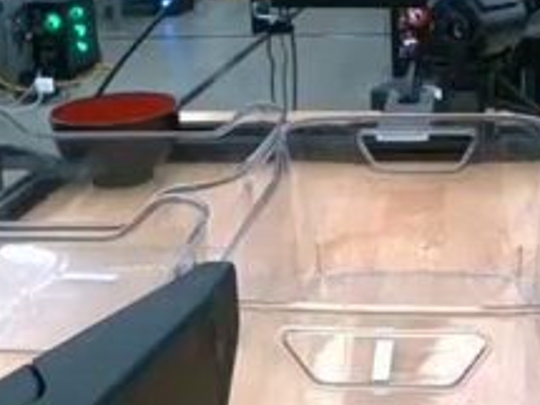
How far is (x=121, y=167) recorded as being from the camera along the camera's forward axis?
72.9 cm

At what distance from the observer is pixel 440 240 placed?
1.914 ft

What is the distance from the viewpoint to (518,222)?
584mm

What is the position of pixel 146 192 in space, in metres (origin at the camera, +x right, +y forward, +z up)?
(-0.102, 0.722, 0.010)

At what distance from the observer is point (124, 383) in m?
0.076

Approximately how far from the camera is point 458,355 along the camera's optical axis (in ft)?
1.455

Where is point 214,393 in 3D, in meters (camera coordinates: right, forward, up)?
(-0.006, 0.098, -0.022)

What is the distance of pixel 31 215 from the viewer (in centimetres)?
70.3

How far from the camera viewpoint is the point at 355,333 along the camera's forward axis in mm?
477

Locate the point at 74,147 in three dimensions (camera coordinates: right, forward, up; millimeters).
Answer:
(-165, 726, 49)

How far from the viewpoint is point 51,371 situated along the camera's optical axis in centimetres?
7.8

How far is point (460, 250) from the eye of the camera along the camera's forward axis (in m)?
0.567
